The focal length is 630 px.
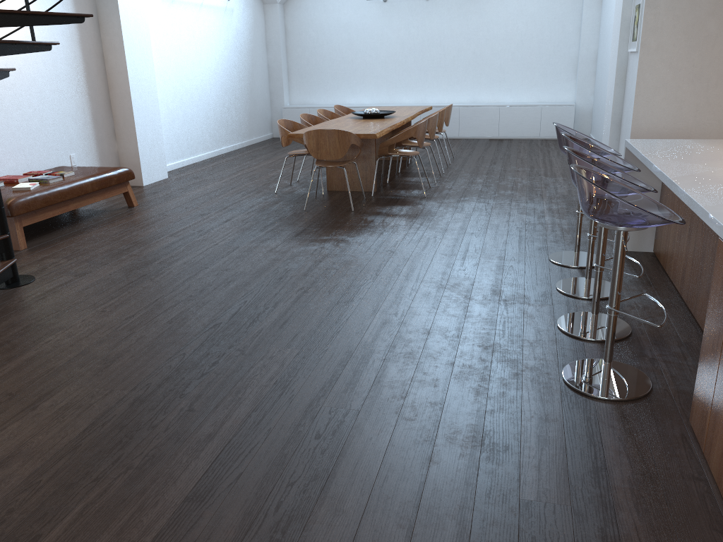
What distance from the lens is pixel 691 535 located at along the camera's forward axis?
201 cm

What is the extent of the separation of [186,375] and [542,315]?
6.80 feet

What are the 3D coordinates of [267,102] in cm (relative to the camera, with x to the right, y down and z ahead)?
(-188, -339, 1259)

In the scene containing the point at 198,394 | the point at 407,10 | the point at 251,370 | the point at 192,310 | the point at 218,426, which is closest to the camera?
the point at 218,426

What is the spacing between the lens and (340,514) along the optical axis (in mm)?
2147

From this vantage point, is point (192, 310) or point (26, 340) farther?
point (192, 310)

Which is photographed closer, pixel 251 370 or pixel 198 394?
pixel 198 394

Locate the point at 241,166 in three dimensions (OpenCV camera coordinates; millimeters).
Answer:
(-1816, -1582, 9448)

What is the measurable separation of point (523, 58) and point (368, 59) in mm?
2953

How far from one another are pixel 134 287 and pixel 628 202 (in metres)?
3.30

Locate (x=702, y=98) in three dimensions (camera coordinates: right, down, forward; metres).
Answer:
(3.05, -1.55, 5.61)

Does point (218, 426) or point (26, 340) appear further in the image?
point (26, 340)

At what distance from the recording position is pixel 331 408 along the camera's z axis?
2807 mm

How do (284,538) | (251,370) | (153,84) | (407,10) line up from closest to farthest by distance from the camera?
(284,538), (251,370), (153,84), (407,10)

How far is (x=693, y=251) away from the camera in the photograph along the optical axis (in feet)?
12.2

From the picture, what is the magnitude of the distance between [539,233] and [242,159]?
603 centimetres

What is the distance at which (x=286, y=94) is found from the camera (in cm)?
1272

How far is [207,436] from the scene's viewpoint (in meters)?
2.62

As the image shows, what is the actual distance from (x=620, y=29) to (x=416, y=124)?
232 cm

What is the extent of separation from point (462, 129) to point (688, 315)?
28.3ft

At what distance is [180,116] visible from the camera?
30.9 ft

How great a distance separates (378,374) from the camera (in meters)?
3.10

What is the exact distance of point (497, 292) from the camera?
13.5 feet
